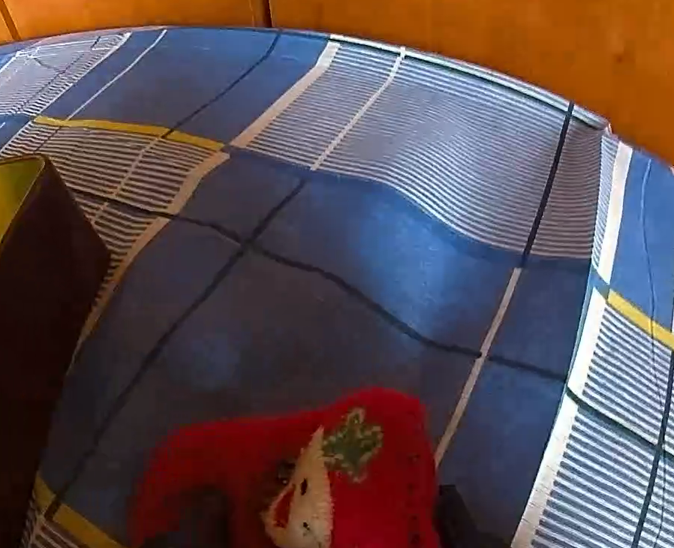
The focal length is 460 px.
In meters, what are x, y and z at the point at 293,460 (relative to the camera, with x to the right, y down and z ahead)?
(-0.010, 0.044, 0.104)

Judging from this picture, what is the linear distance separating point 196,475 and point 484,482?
3.17 inches

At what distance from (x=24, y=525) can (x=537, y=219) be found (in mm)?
219

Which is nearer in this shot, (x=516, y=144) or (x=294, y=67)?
(x=516, y=144)

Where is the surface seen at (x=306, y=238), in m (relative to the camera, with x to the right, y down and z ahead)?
(-0.011, -0.013, 0.169)

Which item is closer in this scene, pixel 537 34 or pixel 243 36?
pixel 537 34

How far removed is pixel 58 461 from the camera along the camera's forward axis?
11.7cm

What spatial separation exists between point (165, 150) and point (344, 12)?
169 millimetres

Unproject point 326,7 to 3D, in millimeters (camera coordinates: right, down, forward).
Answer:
(-6, -190, 287)

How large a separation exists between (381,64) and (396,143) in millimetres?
72

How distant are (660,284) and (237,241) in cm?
17.0

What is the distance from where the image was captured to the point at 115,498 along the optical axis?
111mm

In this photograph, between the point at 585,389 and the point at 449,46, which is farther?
the point at 449,46

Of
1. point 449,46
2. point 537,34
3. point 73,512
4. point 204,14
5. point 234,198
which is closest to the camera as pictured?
point 73,512

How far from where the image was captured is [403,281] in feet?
0.524

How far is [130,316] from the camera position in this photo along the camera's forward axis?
150 mm

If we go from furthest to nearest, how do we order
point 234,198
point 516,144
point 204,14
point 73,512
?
1. point 204,14
2. point 516,144
3. point 234,198
4. point 73,512

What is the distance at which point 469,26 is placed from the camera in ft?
0.829

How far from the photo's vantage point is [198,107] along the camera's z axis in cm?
22.7

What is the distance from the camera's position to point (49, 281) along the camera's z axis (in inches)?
5.14

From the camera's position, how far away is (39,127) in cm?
24.2

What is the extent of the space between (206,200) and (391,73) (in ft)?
0.419

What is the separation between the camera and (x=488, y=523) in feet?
0.358
